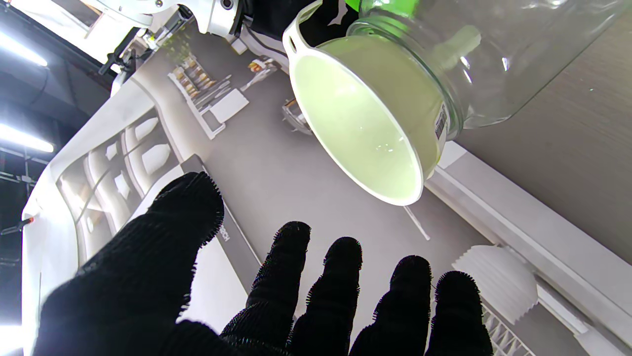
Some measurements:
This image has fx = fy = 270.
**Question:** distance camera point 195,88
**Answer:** around 76.6 centimeters

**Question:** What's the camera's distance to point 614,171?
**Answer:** around 27.1 centimeters

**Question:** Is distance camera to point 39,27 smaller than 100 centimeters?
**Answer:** no

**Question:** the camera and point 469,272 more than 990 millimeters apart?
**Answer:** no

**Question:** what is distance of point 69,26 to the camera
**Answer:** around 221.2 centimeters

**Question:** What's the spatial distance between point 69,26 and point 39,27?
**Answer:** around 28.6 centimeters

